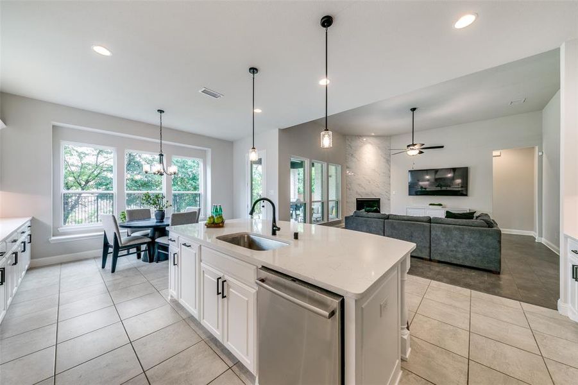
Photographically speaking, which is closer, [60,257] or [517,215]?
[60,257]

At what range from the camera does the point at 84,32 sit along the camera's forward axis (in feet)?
6.56

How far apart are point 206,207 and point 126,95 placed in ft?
11.0

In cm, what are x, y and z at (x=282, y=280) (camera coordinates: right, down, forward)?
(-4, 48, 117)

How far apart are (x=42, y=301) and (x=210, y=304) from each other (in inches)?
92.1

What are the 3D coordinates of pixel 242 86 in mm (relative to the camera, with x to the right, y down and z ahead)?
(-654, -1504, 3021)

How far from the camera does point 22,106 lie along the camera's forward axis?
11.4 ft

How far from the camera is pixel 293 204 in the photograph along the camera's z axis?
5.91m

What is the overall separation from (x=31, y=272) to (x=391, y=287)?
514 centimetres

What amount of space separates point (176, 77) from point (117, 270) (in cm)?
315

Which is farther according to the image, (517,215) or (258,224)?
(517,215)

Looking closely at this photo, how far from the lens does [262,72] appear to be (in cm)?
265

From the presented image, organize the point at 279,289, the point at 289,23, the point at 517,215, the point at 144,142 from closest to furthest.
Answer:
the point at 279,289 → the point at 289,23 → the point at 144,142 → the point at 517,215

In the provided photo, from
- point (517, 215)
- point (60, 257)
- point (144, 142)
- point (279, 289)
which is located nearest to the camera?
point (279, 289)

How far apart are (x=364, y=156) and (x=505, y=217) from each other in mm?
4552

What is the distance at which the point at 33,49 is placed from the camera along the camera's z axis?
2.27 meters

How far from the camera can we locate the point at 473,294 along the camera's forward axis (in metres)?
2.62

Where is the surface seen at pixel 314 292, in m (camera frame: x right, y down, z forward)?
(0.12, 0.48, 1.02)

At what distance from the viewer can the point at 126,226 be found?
3594 millimetres

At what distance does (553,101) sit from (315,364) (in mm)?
6685

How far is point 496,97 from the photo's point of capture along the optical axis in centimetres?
434

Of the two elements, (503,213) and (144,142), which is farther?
(503,213)

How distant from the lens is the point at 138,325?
2.08 m
